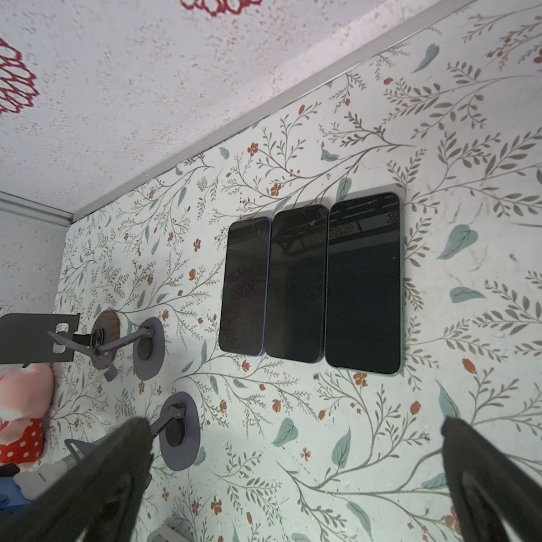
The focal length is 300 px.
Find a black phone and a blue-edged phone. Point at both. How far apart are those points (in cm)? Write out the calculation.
Black phone: pixel (298, 238), depth ≈ 31.8 cm
Blue-edged phone: pixel (244, 288), depth ≈ 35.0 cm
Difference in the image plane ≈ 8.1 cm
Depth difference = 35.0 - 31.8 = 3.2 cm
Straight-line distance = sqrt(difference in the image plane^2 + depth difference^2) = sqrt(8.1^2 + 3.2^2) = 8.7 cm
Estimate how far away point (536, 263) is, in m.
0.208
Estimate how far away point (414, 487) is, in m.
0.225
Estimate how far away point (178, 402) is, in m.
0.391
